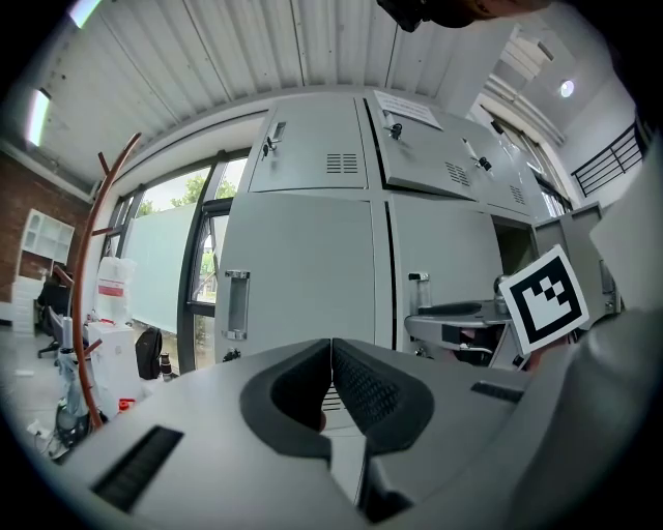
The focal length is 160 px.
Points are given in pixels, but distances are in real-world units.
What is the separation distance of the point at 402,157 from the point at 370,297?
0.970 feet

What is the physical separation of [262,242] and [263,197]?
0.088 metres

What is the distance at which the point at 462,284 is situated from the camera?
0.248 metres

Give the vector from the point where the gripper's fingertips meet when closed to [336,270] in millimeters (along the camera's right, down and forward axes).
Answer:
(1, -39, 144)

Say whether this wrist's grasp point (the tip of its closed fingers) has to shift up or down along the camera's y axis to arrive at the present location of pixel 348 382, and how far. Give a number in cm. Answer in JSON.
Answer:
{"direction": "down", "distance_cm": 2.2}

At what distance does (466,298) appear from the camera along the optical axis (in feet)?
0.792

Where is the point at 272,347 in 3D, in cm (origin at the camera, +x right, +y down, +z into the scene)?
(-8.8, 13.2, 21.6)

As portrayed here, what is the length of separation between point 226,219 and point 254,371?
1.542 metres

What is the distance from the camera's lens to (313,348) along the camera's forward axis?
0.094m

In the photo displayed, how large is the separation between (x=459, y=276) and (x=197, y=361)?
5.782 feet

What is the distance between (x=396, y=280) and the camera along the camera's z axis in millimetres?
256

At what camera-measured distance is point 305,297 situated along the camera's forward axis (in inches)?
9.39

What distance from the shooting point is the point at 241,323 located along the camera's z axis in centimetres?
21.6

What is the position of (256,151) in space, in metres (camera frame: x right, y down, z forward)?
(-0.193, -0.290, 0.339)

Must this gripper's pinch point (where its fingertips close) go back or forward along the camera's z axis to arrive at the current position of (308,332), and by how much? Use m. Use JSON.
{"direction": "forward", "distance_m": 0.118}

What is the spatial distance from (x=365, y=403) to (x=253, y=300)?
8.32 inches

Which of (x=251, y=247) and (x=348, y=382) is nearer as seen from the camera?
(x=348, y=382)

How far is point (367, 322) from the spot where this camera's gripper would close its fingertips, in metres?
0.151

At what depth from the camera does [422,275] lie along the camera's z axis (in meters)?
0.248

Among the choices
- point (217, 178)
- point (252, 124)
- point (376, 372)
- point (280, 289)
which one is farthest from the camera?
point (217, 178)

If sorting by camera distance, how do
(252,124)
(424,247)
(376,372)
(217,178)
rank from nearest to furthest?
(376,372), (424,247), (252,124), (217,178)

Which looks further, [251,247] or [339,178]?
[339,178]

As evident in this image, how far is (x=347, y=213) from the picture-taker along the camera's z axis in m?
0.278

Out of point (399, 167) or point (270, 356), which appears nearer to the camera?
point (270, 356)

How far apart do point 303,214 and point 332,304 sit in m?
0.160

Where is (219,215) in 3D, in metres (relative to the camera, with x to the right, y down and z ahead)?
(-1.010, -0.421, 1.224)

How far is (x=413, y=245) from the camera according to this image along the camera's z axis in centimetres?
26.2
